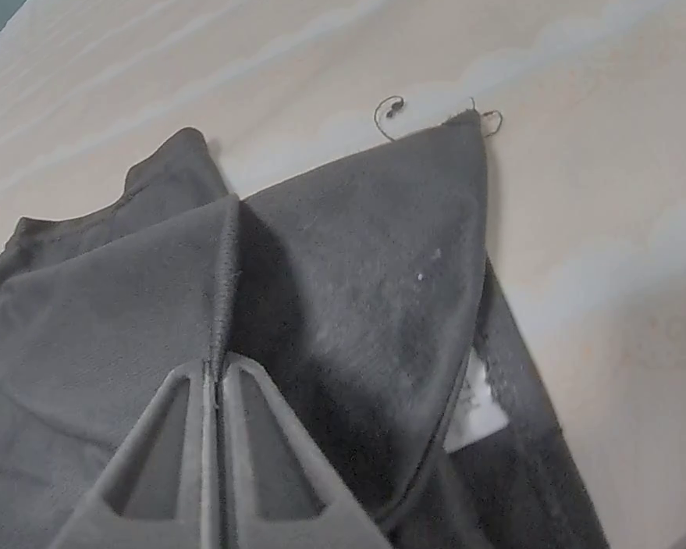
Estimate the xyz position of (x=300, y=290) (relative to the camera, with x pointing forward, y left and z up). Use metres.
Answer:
(0.115, 0.012, -0.005)

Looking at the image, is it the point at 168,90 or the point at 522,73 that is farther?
the point at 168,90

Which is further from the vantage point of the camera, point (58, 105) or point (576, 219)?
point (58, 105)

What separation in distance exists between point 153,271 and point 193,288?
0.72 inches

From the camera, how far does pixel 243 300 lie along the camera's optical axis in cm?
11.9

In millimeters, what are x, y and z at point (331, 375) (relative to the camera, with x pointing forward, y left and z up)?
(105, 2, -25)

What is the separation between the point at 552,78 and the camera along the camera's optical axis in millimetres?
121

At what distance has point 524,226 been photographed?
0.361 ft

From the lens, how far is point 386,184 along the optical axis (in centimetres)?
11.7

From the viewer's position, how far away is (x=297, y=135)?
5.87 inches

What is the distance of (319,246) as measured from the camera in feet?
0.387

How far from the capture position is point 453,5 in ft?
0.478

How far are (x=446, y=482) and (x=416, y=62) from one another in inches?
5.21

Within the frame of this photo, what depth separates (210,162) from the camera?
0.506 ft

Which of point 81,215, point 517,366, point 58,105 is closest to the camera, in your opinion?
point 517,366

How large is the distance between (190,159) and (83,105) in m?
0.172

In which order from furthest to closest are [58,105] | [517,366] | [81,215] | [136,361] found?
[58,105] → [81,215] → [136,361] → [517,366]

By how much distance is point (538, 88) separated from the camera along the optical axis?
0.121 metres

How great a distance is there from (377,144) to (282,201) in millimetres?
38

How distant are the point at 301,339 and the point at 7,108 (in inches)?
18.64

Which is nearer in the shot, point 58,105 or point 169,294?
point 169,294

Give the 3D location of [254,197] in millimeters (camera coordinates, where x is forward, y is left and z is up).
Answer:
(136, 30, 26)
